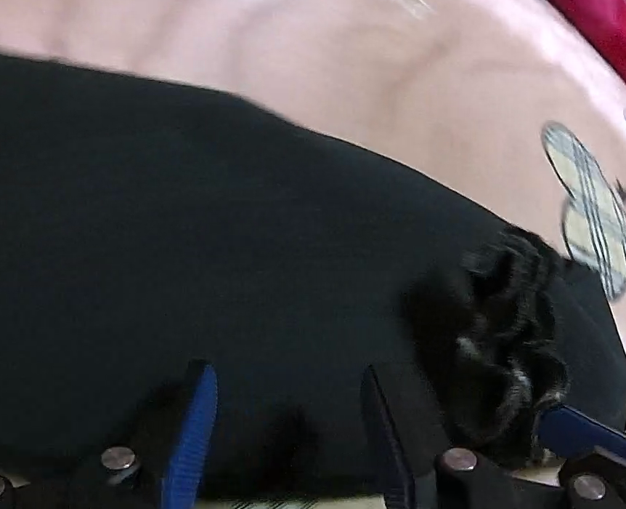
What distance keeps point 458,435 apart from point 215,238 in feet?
0.400

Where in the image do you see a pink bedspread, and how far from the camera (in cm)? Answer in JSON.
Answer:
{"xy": [298, 61], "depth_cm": 25.7}

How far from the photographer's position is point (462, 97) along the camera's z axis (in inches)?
13.20

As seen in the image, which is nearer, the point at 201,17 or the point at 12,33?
the point at 12,33

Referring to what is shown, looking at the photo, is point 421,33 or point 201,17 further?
point 421,33

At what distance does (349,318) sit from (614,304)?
297 mm

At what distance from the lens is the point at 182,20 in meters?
0.226

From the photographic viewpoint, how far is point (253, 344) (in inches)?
6.22

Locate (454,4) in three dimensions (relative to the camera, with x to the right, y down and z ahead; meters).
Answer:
(0.159, -0.273, 0.420)

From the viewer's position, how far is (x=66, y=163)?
0.489ft

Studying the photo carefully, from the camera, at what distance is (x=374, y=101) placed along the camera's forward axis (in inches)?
10.83

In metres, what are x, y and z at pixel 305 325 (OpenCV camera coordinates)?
(-0.003, 0.027, 0.168)

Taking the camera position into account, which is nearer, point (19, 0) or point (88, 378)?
point (88, 378)

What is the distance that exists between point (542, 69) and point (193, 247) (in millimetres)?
503

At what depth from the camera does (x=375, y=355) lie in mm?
176

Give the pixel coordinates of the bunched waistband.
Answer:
(501, 344)

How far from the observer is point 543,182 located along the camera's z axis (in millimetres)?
346

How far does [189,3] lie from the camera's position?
235mm

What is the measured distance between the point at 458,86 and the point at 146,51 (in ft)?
0.818
